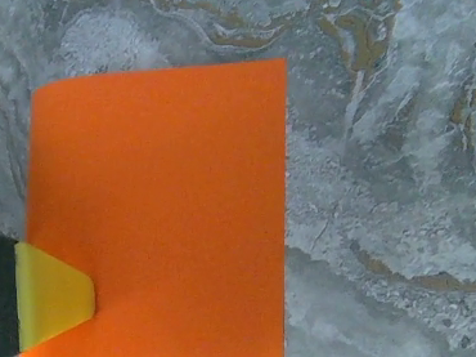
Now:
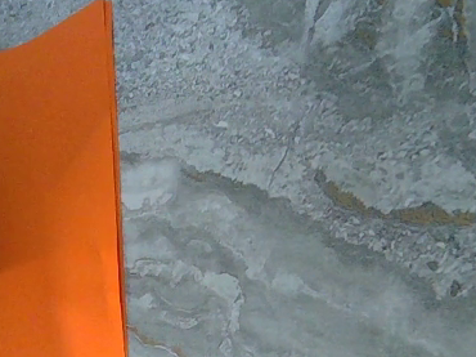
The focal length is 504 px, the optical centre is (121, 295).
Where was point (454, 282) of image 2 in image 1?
[464, 337]
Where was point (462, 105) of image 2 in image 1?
[470, 198]
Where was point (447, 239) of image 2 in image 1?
[458, 301]
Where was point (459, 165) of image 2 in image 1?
[468, 244]
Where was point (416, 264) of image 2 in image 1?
[433, 321]
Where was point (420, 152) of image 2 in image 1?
[437, 232]
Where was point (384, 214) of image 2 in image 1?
[407, 279]
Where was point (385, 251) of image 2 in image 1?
[407, 309]
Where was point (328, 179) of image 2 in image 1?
[361, 248]
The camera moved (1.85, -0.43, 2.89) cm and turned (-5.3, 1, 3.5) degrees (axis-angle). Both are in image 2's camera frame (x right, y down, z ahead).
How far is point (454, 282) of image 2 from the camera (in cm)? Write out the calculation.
Match in image 1: (464, 337)
Lens distortion: too large to triangulate
Estimated depth: about 11.1 cm
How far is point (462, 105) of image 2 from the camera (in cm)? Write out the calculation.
Match in image 1: (470, 198)
Lens distortion: too large to triangulate
Estimated depth: about 11.0 cm
